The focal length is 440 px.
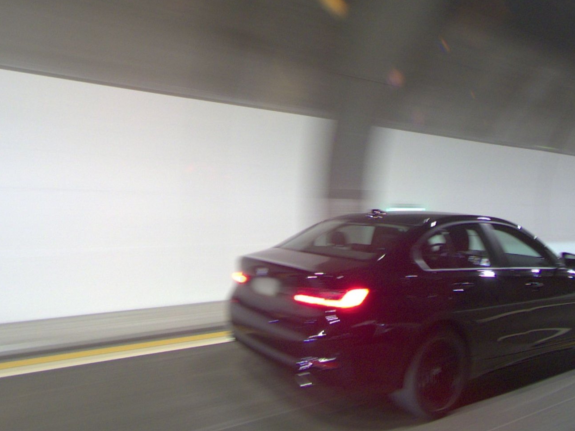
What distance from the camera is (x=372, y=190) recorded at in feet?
29.7

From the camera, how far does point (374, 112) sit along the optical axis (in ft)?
27.9

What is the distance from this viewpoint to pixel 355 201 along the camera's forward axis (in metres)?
8.82

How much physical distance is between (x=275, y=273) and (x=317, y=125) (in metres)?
5.49

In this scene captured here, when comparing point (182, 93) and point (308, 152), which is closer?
point (182, 93)

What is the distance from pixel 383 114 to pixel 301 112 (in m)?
1.89

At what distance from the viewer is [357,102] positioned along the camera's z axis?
8275mm

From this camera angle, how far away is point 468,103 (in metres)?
9.81

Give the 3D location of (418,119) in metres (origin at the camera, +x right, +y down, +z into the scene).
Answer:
(2.67, -1.90, 9.22)

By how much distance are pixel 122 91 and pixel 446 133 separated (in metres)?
6.99

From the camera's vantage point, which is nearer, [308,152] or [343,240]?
[343,240]

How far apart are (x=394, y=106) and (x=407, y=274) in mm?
6173

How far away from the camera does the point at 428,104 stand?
9207mm

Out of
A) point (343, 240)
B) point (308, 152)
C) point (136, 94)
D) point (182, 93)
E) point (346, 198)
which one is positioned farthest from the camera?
point (346, 198)

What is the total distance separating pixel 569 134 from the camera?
1251cm

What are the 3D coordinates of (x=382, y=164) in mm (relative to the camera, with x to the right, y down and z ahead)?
(1922, -987, 9088)

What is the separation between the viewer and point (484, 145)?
35.3 feet

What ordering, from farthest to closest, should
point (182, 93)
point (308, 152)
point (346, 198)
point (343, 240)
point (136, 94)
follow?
point (346, 198) → point (308, 152) → point (182, 93) → point (136, 94) → point (343, 240)

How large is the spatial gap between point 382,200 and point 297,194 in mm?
2153

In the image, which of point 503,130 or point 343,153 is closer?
point 343,153

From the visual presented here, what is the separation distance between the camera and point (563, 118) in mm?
12026

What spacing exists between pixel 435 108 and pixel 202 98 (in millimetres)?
5210

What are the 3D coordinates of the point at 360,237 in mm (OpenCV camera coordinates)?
(546, 161, 3365)
